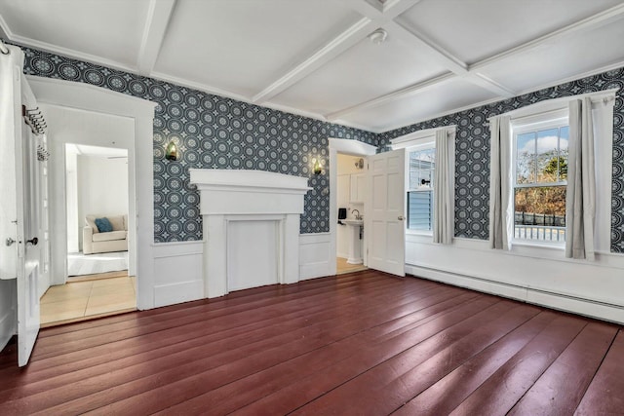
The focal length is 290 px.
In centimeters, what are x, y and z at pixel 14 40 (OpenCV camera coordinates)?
(-264, -149, 256)

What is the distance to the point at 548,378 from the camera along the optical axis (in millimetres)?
1978

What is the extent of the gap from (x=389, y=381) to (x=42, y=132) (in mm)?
3966

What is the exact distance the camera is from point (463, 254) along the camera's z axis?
4.29 m

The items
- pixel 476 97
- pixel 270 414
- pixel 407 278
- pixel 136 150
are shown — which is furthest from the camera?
pixel 407 278

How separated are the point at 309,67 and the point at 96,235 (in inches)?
255

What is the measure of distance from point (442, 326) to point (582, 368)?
3.26ft

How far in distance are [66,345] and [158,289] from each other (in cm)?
97

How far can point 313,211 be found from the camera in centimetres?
464

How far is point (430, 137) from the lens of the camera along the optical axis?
4734 mm

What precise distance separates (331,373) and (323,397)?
0.26 meters

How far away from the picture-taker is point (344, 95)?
3865 millimetres

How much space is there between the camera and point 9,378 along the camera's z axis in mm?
1910

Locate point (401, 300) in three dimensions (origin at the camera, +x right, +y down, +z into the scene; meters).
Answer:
(1.10, 1.14, 3.56)

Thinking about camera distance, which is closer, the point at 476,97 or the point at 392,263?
the point at 476,97

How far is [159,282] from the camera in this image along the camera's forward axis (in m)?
3.30

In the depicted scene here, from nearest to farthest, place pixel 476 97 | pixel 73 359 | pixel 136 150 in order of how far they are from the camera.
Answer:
pixel 73 359, pixel 136 150, pixel 476 97

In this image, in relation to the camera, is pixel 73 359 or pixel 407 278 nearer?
pixel 73 359

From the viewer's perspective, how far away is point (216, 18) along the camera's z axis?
7.54 feet

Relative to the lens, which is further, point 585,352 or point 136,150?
point 136,150

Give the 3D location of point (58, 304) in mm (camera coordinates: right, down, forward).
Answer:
(-2959, 1129, 3375)

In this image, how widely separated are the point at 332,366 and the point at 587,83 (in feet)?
13.1

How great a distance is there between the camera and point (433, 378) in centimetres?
195
